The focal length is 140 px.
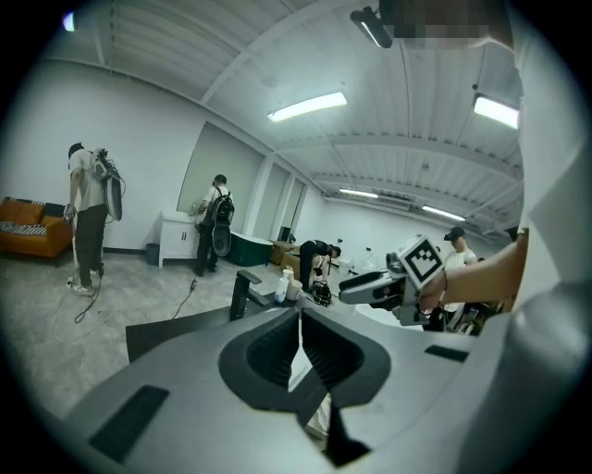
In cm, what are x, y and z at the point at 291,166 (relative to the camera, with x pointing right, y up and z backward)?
(-22.9, 221.1, -394.1)

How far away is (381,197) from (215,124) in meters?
4.59

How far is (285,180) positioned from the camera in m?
4.17

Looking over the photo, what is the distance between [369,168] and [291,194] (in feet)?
8.29

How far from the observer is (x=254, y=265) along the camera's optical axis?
3.16 metres

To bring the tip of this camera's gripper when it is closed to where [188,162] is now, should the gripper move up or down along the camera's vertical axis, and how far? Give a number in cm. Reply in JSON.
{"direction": "up", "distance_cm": 144.0}

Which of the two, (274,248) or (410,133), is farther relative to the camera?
(274,248)

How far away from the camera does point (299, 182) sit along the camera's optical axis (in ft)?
15.33

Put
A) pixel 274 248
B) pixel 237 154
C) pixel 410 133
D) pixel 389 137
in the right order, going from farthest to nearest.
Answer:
pixel 274 248 → pixel 237 154 → pixel 389 137 → pixel 410 133

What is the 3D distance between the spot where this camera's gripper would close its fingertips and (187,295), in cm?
202.2

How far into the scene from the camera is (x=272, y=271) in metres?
3.12

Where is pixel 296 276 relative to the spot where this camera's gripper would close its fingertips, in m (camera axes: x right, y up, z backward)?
(-0.074, -0.790, -2.987)

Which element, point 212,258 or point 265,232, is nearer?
point 212,258

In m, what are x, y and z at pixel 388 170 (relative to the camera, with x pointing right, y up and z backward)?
(2.061, 1.594, -2.747)

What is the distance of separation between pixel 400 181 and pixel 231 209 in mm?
3886

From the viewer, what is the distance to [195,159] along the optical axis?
82.72 inches

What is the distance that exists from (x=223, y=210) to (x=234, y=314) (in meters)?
1.89

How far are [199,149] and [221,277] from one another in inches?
96.95

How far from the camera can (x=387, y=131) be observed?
165.8 centimetres

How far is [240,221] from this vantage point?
335.3cm

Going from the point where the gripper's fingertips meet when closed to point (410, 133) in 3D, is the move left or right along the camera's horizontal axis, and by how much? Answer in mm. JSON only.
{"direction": "right", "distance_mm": 1649}

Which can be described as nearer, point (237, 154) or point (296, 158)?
point (237, 154)

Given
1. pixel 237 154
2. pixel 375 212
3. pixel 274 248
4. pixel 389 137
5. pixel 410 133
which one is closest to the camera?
pixel 410 133

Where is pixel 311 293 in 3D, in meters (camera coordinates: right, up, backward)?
(0.226, -1.031, -2.567)

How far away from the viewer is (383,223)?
4395 mm

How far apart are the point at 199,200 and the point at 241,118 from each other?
1854 millimetres

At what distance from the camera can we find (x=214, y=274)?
7.038 feet
